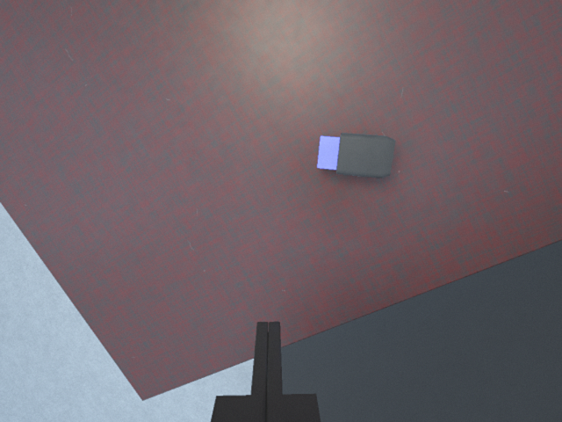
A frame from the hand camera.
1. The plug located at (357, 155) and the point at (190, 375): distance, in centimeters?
28.4 centimeters
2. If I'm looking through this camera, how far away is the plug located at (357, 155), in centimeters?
22.3 centimeters
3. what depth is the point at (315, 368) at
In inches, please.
22.8 inches
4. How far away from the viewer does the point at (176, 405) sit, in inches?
62.0 inches
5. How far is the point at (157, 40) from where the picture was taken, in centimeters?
24.9 centimeters
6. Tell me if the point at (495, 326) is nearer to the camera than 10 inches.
No
